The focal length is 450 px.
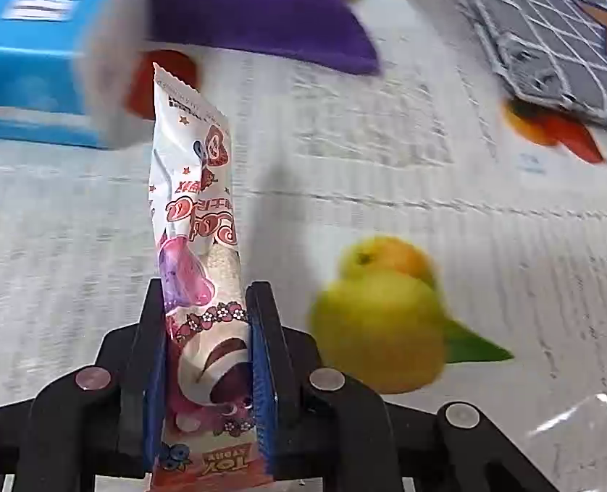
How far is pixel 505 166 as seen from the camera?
206mm

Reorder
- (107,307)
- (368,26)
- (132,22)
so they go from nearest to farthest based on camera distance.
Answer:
(107,307), (132,22), (368,26)

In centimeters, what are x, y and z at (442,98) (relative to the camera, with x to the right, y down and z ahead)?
(7.8, -7.5, 22.4)

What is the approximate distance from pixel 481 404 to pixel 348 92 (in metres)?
0.15

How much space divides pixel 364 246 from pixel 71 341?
4.34 inches

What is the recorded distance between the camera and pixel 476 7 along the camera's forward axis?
24.7 cm

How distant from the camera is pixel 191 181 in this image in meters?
0.11

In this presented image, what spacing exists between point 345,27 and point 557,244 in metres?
0.15

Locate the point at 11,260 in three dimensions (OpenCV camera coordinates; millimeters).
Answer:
(-105, 9, 138)

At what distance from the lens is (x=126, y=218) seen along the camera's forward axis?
158 mm

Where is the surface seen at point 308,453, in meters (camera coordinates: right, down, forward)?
(0.002, 0.037, 0.073)

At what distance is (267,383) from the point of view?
0.283 feet

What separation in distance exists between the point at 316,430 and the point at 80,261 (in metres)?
0.11

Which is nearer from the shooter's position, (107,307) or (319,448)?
(319,448)

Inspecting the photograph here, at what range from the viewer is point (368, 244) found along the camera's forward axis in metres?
0.17

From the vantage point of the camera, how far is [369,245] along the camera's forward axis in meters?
0.17

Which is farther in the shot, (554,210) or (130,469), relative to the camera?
(554,210)

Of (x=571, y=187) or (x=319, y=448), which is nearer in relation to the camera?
(x=319, y=448)

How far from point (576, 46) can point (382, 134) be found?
0.19 meters

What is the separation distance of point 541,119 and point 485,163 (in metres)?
0.07

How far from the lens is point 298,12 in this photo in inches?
8.05

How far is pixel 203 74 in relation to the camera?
0.20 meters

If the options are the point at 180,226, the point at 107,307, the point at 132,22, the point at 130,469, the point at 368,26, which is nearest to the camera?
the point at 130,469
